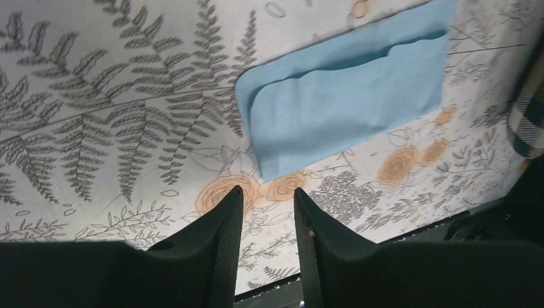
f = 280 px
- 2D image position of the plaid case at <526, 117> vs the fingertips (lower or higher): Higher.
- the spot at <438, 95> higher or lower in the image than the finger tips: Higher.
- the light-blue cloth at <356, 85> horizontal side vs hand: Right.
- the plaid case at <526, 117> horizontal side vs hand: Right.
